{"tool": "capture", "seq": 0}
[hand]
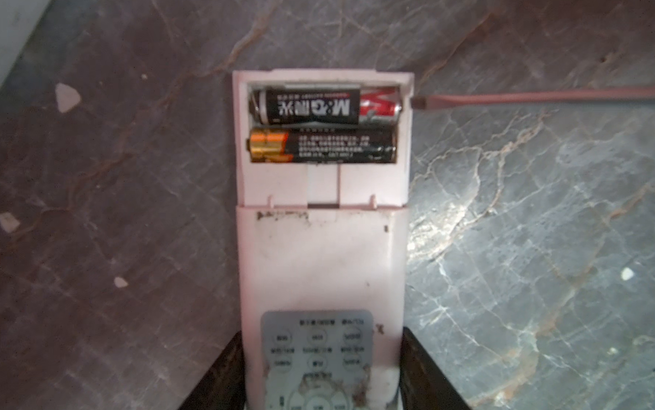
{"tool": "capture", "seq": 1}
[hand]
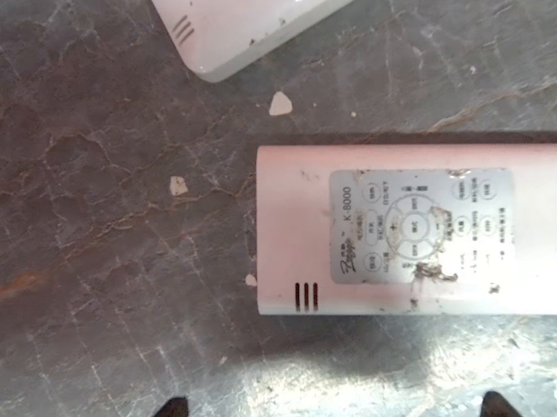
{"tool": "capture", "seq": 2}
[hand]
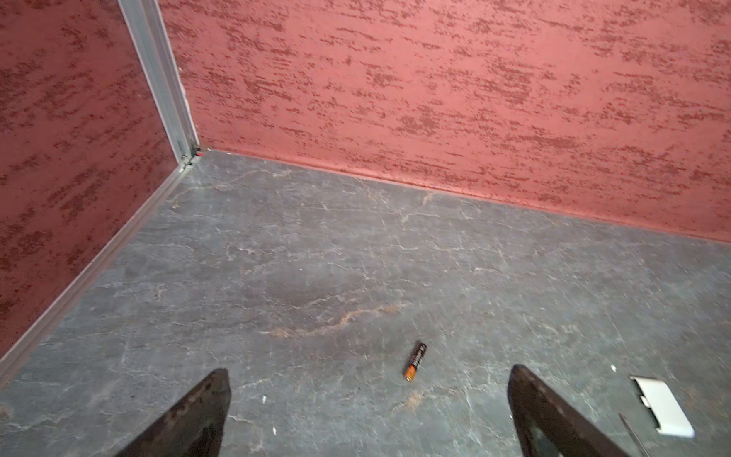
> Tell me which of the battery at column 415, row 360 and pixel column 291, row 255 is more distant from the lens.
pixel column 291, row 255
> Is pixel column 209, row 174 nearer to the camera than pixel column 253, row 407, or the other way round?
pixel column 253, row 407
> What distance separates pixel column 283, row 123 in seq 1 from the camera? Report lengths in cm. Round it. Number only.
14
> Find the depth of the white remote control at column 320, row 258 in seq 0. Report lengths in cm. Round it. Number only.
8
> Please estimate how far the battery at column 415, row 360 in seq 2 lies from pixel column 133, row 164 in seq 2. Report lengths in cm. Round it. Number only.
51
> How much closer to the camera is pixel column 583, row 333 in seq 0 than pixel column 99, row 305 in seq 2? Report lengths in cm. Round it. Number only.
22
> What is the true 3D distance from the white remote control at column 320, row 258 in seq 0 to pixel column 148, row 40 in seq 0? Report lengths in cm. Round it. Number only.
9
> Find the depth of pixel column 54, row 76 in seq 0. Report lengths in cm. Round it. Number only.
8
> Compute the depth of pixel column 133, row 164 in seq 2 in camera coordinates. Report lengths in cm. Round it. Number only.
45
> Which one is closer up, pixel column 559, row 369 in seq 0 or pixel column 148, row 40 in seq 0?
pixel column 148, row 40 in seq 0
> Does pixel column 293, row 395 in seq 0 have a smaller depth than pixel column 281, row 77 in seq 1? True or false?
True.
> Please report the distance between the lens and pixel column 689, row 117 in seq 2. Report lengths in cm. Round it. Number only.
44
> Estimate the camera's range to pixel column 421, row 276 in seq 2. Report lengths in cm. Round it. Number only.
41
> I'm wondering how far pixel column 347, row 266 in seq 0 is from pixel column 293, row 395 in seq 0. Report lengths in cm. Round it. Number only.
4
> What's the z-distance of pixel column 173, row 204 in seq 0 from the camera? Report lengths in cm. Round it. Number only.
9
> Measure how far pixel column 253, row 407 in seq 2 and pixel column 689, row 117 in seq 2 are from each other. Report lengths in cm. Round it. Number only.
73
